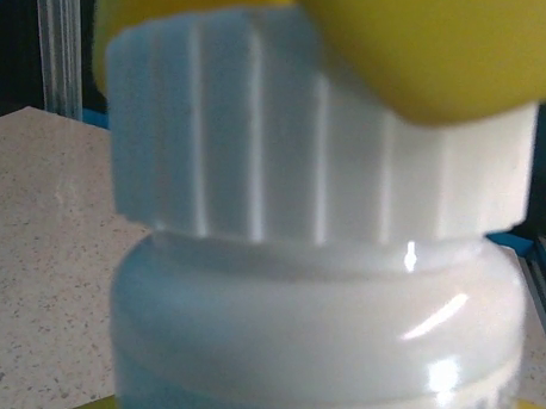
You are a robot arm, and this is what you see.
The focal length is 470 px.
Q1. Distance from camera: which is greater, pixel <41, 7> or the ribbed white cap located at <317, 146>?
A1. pixel <41, 7>

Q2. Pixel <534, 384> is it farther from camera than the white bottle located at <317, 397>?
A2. yes

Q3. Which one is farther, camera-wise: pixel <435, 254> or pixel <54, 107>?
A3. pixel <54, 107>

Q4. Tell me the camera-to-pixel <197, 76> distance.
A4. 4.7 cm

